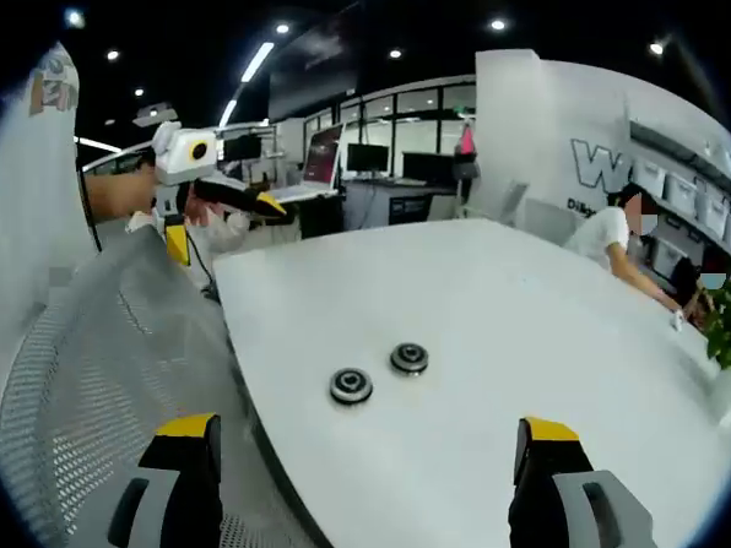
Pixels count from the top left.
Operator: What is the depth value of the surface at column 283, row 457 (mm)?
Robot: 177
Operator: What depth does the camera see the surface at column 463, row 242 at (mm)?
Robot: 768
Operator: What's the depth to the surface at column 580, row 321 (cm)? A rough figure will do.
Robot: 38
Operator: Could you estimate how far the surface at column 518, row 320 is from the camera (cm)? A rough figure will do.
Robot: 38
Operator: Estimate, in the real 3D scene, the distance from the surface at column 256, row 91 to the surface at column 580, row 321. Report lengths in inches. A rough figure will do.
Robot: 185
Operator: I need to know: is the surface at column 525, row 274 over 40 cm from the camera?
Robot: Yes.
